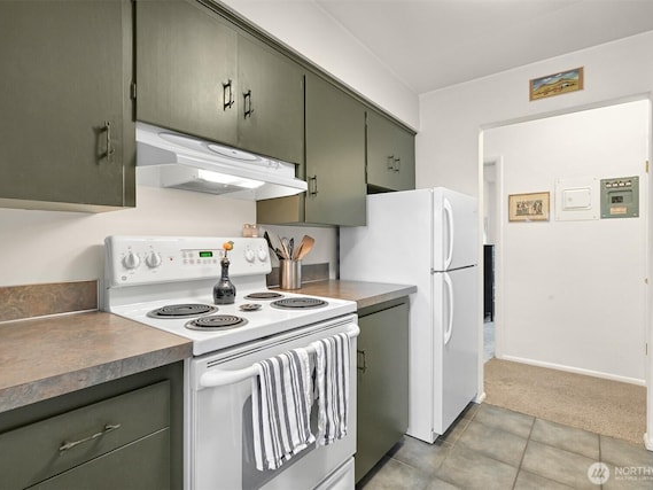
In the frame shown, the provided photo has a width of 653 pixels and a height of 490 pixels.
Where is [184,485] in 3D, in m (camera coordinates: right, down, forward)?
(-0.38, 0.65, 0.95)

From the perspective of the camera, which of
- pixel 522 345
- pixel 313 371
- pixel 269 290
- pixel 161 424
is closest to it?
pixel 161 424

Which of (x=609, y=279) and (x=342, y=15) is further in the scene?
(x=609, y=279)

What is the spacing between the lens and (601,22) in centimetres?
199

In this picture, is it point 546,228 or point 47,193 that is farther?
point 546,228

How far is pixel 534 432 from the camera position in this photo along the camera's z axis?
2.21 metres

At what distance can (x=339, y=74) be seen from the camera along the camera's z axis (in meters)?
2.05

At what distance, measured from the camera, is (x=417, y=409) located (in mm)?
2116

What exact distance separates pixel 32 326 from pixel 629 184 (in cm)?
411

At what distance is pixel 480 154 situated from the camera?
268 centimetres

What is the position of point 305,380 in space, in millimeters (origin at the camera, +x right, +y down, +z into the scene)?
(-70, 462, 1206)

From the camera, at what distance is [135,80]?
1.20 m

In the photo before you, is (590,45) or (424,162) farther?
(424,162)

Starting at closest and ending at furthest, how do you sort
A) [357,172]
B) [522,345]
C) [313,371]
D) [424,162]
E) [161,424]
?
[161,424], [313,371], [357,172], [424,162], [522,345]

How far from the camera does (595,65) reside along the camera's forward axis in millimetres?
2226

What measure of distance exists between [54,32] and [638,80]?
286 centimetres

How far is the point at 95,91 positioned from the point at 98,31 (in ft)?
0.61

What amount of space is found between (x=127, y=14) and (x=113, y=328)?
103 centimetres

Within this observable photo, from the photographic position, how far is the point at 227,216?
188cm

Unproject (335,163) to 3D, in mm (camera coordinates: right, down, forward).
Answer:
(56, -484, 2100)

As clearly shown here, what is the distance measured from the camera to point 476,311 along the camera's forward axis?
2.64 metres

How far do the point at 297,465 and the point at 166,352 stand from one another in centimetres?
71

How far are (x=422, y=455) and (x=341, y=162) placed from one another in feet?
5.72
